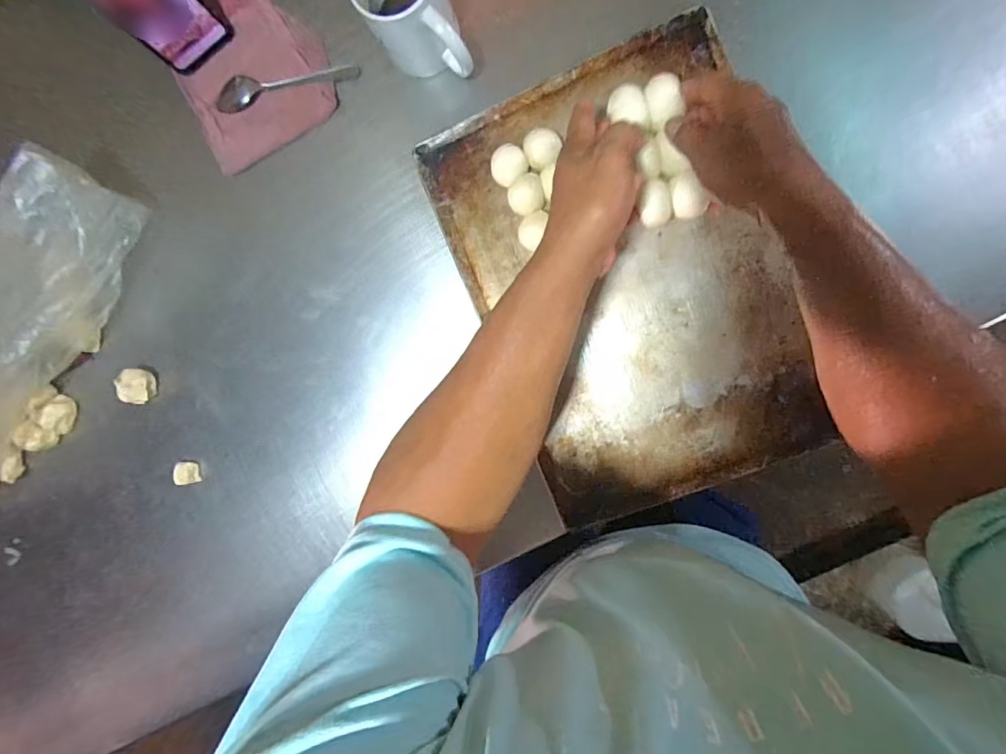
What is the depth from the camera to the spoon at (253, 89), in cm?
52.7
